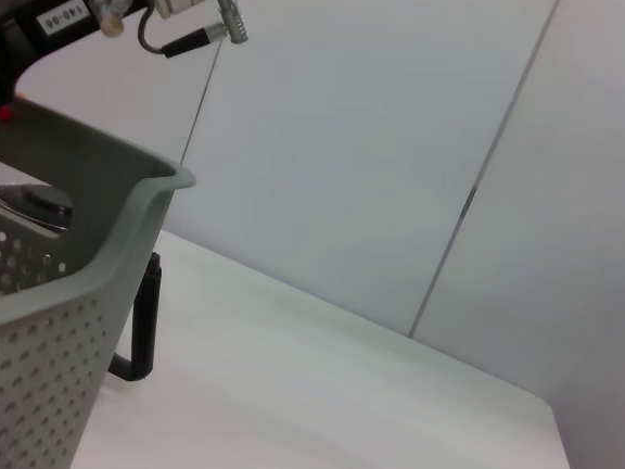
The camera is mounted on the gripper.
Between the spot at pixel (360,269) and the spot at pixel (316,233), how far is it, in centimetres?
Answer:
7.9 cm
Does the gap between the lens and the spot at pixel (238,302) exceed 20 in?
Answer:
yep
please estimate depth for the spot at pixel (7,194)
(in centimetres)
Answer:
45.0 cm
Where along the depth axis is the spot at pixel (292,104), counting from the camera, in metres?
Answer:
0.901 m
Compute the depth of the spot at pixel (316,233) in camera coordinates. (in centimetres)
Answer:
91.3 cm
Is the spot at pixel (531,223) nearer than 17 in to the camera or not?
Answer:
nope
